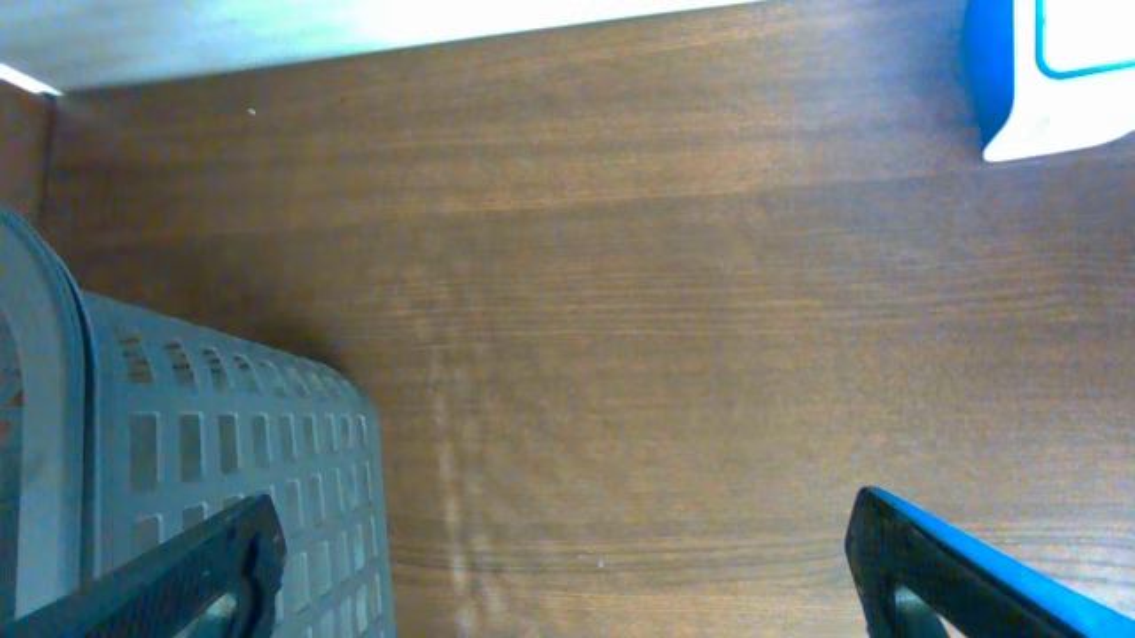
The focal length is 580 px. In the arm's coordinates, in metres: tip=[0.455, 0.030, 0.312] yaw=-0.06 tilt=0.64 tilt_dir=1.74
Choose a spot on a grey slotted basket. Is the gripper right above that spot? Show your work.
Grey slotted basket: at (226, 419)
Going straight down, the gripper lands at: (643, 441)
Offset right in the picture ≈ -0.177 m
Offset up in the picture ≈ 0.014 m
Picture right, in the arm's axes = (cos(yaw), sin(yaw)) = (cos(-0.06), sin(-0.06)) = (0.998, -0.060)
Picture up, in the arm's axes = (-sin(yaw), cos(yaw)) = (0.060, 0.998)
Move = offset right × picture right + offset up × picture up = -0.177 × (0.998, -0.060) + 0.014 × (0.060, 0.998) = (-0.176, 0.025) m
Target = tip + move = (0.455, 0.030) + (-0.176, 0.025) = (0.279, 0.055) m
Length of the move = √((-0.176)² + 0.025²) = 0.178 m
Lined up (within 0.02 m)? 0.178 ≥ 0.02, so no
